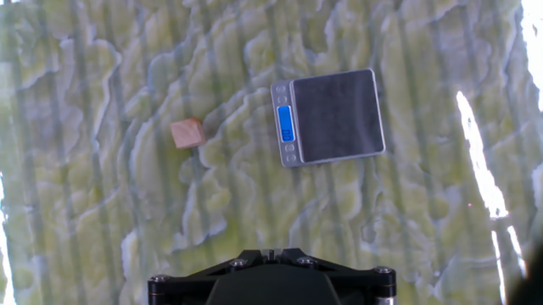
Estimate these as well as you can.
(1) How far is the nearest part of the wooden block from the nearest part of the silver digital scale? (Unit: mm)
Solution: 86
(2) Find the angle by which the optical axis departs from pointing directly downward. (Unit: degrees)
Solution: 2
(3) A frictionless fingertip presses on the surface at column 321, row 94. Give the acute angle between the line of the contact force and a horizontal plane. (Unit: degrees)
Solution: 88
